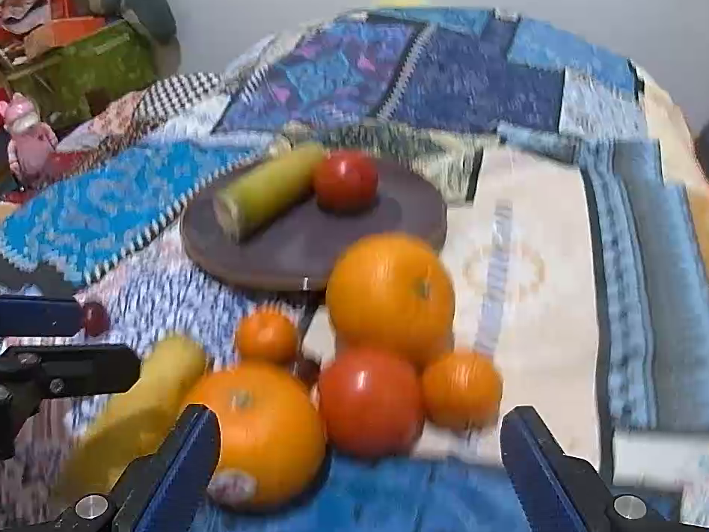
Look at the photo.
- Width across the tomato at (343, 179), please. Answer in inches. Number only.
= 1.9
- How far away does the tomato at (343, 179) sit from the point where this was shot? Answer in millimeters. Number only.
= 332
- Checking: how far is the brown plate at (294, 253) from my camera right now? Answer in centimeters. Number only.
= 31.4
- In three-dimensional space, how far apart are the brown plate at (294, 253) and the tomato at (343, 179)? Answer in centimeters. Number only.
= 6.8
